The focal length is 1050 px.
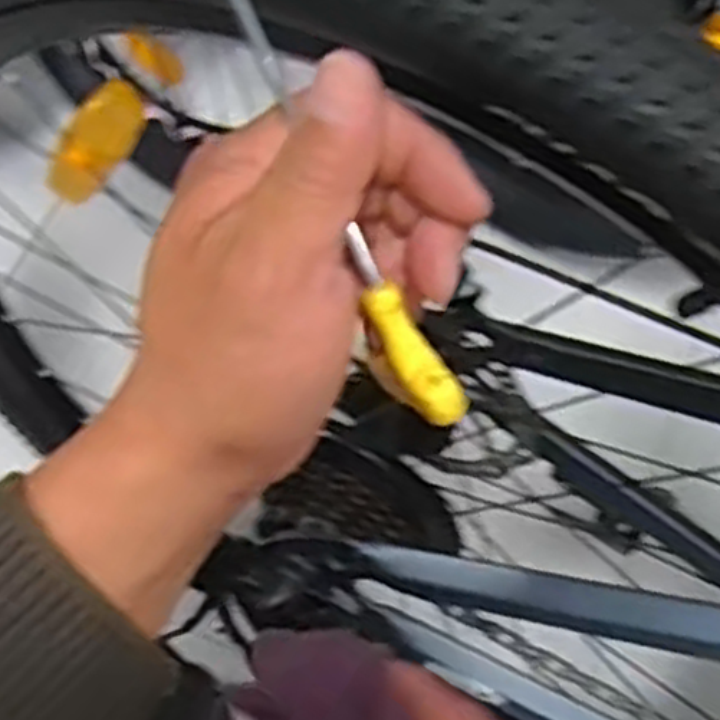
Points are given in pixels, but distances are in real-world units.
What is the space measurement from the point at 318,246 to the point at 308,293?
12 mm

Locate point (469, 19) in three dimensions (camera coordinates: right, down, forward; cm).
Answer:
(3.7, -11.5, 34.7)

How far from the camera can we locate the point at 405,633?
0.518m

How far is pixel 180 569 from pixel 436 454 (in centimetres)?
29.1

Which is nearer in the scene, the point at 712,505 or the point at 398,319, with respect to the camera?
the point at 398,319

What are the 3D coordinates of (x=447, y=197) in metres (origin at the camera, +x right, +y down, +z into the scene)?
(0.024, -0.044, 0.282)

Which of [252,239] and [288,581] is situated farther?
[288,581]

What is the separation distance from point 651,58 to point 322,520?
10.45 inches

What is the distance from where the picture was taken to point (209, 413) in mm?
268

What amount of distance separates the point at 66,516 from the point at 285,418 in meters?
0.061

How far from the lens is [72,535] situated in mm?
274

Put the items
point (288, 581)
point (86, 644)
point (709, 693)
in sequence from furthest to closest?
point (709, 693), point (288, 581), point (86, 644)

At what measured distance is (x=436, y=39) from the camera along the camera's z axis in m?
0.352

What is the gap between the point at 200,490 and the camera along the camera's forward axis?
28.2 cm

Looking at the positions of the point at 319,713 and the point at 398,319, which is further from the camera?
the point at 319,713

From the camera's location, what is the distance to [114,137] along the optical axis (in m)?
0.435

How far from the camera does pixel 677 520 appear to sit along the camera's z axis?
0.563 meters

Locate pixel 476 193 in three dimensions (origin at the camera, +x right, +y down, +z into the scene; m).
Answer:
(0.032, -0.045, 0.282)

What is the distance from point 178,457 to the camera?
27.3 centimetres

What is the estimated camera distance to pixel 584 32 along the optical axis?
1.118ft

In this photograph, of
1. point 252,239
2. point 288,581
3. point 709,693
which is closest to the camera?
point 252,239

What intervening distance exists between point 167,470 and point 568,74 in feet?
0.598

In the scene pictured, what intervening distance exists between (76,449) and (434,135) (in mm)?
128
